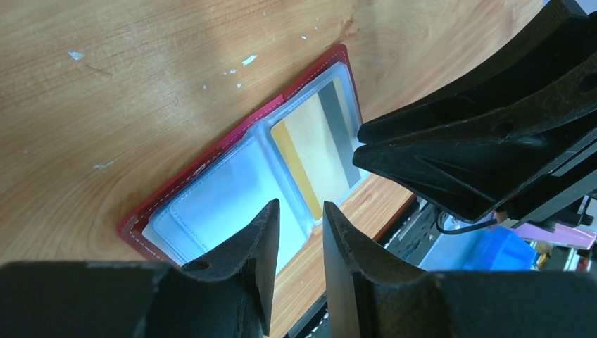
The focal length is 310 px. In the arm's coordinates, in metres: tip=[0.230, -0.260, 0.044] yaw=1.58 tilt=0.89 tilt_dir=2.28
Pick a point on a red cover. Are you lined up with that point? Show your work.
Red cover: at (131, 225)
Going straight down, the gripper lands at: (263, 188)
Error right in the image ≈ -0.067 m
Error up in the image ≈ 0.001 m
Image right, in the arm's axes = (cos(yaw), sin(yaw)) = (cos(1.58), sin(1.58)) = (-0.009, 1.000)
Image up, in the arm's axes = (-sin(yaw), cos(yaw)) = (-1.000, -0.009)
Move = error right × image right + error up × image up = -0.067 × (-0.009, 1.000) + 0.001 × (-1.000, -0.009) = (0.000, -0.067) m
New position = tip + move = (0.230, -0.260) + (0.000, -0.067) = (0.230, -0.327) m
Length of the move = √(0.000² + (-0.067)²) = 0.067 m
Lined up (within 0.02 m)? 0.067 ≥ 0.02, so no
